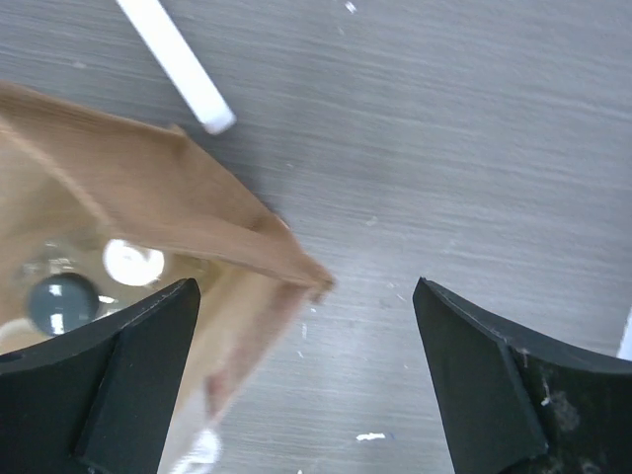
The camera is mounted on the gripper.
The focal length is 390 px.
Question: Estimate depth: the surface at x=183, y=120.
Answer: ~0.370 m

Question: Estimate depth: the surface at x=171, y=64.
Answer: ~0.345 m

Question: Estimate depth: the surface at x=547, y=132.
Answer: ~0.408 m

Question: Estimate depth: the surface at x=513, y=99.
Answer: ~0.399 m

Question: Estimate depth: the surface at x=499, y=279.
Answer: ~0.429 m

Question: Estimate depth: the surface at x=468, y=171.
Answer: ~0.406 m

